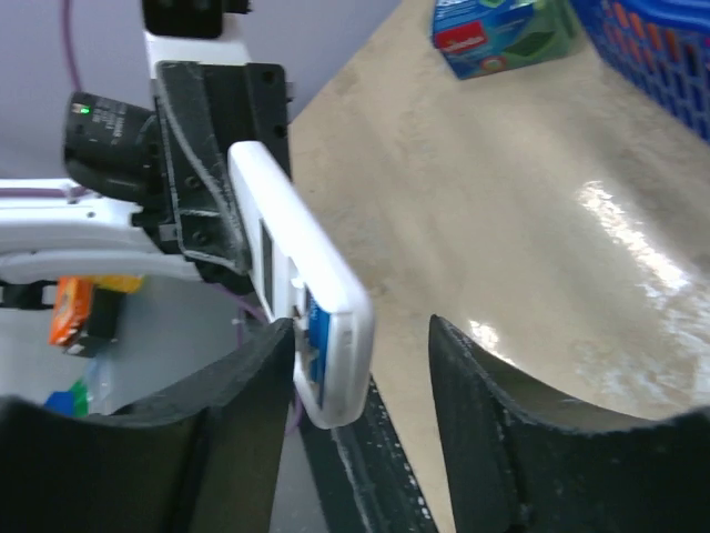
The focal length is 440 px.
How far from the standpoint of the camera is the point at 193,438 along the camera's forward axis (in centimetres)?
6.1

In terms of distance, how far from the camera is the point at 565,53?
41.8 centimetres

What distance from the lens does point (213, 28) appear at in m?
0.239

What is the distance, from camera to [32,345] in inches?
87.18

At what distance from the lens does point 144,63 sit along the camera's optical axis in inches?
22.51

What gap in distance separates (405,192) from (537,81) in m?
0.174

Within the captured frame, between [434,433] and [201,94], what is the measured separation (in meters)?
0.332

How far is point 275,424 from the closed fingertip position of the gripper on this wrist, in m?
0.046

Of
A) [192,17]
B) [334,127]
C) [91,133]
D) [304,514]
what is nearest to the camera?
[192,17]

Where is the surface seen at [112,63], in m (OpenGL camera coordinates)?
(-0.324, 0.270, -0.557)

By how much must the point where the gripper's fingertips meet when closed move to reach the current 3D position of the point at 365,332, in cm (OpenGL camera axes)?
(0.2, 0.2, 3.3)

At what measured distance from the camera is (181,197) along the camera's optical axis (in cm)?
23.3

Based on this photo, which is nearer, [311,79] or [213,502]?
[213,502]

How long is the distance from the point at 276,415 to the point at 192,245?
0.493 ft

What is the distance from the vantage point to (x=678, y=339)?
0.308 metres

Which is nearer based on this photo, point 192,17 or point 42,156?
point 192,17

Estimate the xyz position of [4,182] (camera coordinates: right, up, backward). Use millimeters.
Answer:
(-305, 77, -366)

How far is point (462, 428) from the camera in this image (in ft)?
0.308

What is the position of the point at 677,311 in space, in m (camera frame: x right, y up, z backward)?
(0.227, -0.028, -0.313)

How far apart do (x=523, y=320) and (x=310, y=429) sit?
0.257 metres

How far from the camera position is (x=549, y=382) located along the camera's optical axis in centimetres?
35.2

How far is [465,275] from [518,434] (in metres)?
0.372

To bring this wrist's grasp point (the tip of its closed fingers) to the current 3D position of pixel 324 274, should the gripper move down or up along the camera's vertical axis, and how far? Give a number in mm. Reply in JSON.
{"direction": "up", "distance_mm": 17}

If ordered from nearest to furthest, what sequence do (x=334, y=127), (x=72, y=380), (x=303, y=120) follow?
1. (x=334, y=127)
2. (x=303, y=120)
3. (x=72, y=380)

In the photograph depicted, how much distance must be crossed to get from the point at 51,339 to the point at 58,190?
0.561m

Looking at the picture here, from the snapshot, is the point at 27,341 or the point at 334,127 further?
the point at 27,341

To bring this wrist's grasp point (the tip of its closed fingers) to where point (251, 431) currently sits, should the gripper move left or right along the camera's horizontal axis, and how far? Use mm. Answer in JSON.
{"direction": "left", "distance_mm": 22}
